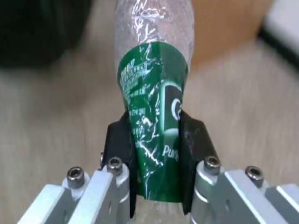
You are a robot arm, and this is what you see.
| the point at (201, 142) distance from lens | 10.2 cm |
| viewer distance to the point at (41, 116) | 39.1 cm |
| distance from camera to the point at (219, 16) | 52.0 cm |
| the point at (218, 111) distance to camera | 45.7 cm |
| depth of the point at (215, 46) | 57.6 cm |
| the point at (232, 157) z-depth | 39.9 cm |
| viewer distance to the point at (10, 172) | 32.4 cm |
